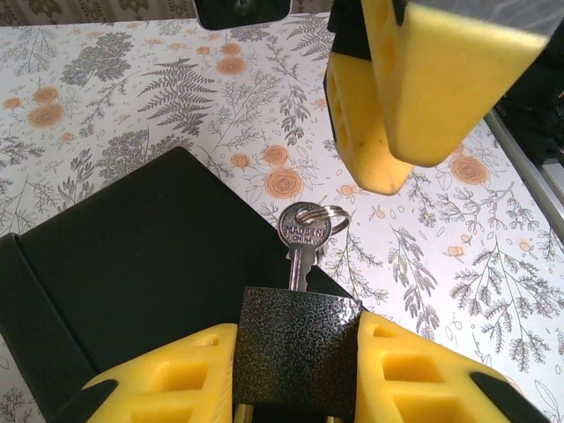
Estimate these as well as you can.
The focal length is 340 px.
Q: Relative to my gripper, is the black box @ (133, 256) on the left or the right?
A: left
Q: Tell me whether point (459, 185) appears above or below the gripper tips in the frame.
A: above
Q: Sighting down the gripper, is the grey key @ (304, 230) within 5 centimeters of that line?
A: yes
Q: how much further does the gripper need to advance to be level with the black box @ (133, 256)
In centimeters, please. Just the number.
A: 3.1
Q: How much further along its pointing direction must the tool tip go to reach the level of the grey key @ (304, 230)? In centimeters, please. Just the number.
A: 1.9
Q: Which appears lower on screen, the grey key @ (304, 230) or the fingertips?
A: the fingertips
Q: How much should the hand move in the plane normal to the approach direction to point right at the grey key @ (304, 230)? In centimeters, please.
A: 0.4 to the right, then 2.3 up
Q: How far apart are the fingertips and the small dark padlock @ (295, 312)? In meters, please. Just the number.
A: 0.011
